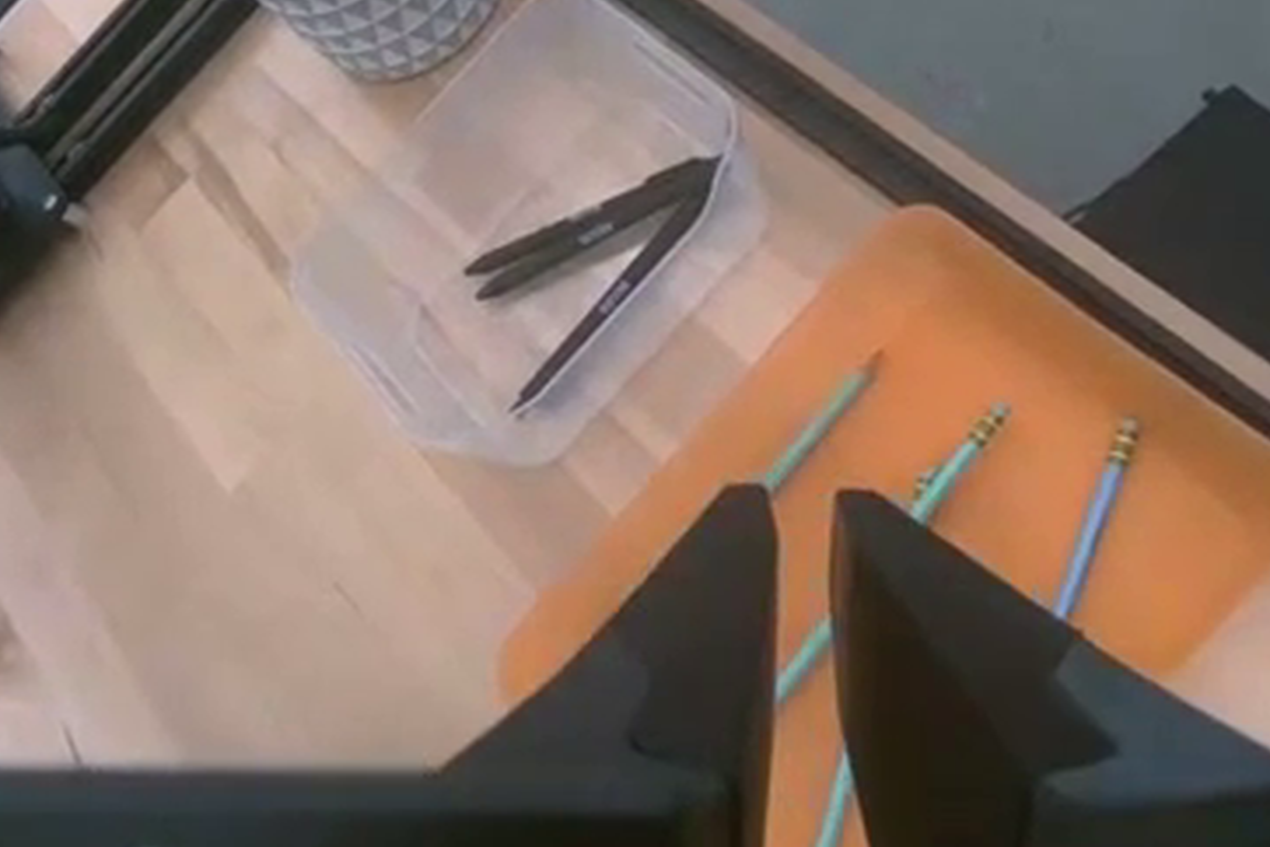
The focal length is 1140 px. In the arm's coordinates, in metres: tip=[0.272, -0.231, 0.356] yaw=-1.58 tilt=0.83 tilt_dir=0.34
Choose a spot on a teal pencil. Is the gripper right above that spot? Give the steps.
Teal pencil: pixel (949, 474)
Where the gripper would land: (1065, 774)
Error right in the image ≈ -0.031 m
Error up in the image ≈ 0.115 m
Image right, in the arm's axes = (cos(yaw), sin(yaw)) = (cos(-1.58), sin(-1.58)) = (-0.009, -1.000)
Image up, in the arm's axes = (-sin(yaw), cos(yaw)) = (1.000, -0.009)
Move = error right × image right + error up × image up = -0.031 × (-0.009, -1.000) + 0.115 × (1.000, -0.009) = (0.115, 0.030) m
New position = tip + move = (0.272, -0.231) + (0.115, 0.030) = (0.387, -0.201) m
Distance to move = √(0.115² + 0.030²) = 0.119 m
Lined up (within 0.02 m)? 0.119 ≥ 0.02, so no
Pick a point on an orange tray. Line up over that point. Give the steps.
Orange tray: pixel (925, 302)
Where the gripper would land: (1065, 774)
Error right in the image ≈ -0.034 m
Error up in the image ≈ 0.190 m
Image right, in the arm's axes = (cos(yaw), sin(yaw)) = (cos(-1.58), sin(-1.58)) = (-0.009, -1.000)
Image up, in the arm's axes = (-sin(yaw), cos(yaw)) = (1.000, -0.009)
Move = error right × image right + error up × image up = -0.034 × (-0.009, -1.000) + 0.190 × (1.000, -0.009) = (0.190, 0.032) m
New position = tip + move = (0.272, -0.231) + (0.190, 0.032) = (0.462, -0.199) m
Distance to move = √(0.190² + 0.032²) = 0.193 m
Already lined up (within 0.02 m)? 0.193 ≥ 0.02, so no
